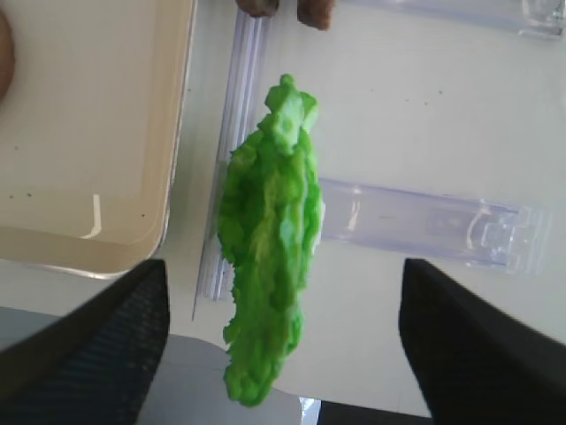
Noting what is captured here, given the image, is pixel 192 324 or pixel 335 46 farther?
pixel 192 324

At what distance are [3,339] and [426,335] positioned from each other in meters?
0.241

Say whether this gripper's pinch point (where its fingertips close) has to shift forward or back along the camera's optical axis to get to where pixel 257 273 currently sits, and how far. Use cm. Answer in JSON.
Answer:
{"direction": "forward", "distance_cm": 2.0}

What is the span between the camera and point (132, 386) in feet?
0.322

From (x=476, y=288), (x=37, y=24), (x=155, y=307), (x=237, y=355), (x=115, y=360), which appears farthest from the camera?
(x=476, y=288)

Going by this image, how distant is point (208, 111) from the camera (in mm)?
227

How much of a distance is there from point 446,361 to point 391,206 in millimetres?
149

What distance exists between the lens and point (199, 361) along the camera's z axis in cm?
24.8

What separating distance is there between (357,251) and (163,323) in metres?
0.143

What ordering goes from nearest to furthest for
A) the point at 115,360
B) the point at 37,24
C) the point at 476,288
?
the point at 115,360 → the point at 37,24 → the point at 476,288

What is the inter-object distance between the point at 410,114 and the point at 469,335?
16.6 centimetres

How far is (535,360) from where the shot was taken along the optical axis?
0.227ft

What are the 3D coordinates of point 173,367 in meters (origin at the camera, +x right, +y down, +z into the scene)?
(-0.064, 0.097, 0.248)

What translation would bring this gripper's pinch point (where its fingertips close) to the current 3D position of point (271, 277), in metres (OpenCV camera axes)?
(-0.004, 0.000, 0.015)

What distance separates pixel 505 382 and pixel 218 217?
169 millimetres

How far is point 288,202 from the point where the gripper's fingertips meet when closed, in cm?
2.7

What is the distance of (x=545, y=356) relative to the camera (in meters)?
0.071

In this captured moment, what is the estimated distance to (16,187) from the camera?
0.757 ft

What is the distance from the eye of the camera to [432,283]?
10.1 centimetres

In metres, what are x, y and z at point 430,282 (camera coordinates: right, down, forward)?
(0.034, 0.020, 0.101)

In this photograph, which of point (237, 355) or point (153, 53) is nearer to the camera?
point (237, 355)

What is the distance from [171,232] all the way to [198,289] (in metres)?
0.036

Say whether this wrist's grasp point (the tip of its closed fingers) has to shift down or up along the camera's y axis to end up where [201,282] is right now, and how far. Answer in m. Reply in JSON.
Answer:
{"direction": "down", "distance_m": 0.022}

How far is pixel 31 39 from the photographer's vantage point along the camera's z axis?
22.0 cm

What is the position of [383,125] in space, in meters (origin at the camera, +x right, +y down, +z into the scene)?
(0.052, -0.039, 0.230)

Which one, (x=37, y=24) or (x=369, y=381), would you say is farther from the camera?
(x=369, y=381)

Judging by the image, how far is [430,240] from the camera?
240mm
